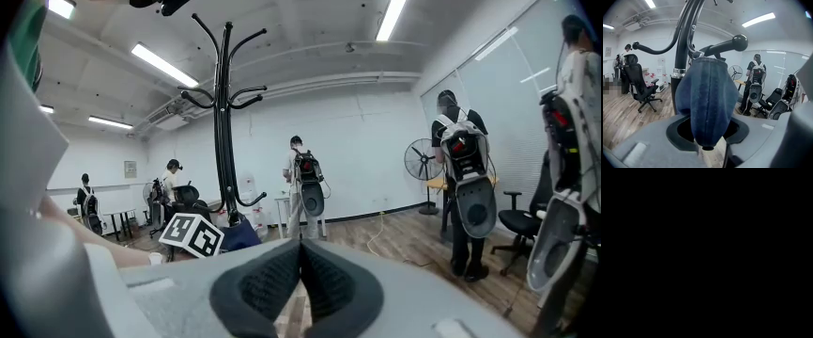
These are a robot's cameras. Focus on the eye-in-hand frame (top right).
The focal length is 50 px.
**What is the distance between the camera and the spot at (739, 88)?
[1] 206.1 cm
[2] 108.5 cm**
[1]

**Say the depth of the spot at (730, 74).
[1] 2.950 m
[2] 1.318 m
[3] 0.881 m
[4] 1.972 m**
[1]

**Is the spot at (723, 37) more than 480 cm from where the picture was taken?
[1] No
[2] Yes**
[1]

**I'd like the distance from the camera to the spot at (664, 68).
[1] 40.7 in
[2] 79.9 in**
[2]

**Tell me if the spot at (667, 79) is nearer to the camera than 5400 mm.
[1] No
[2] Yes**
[2]

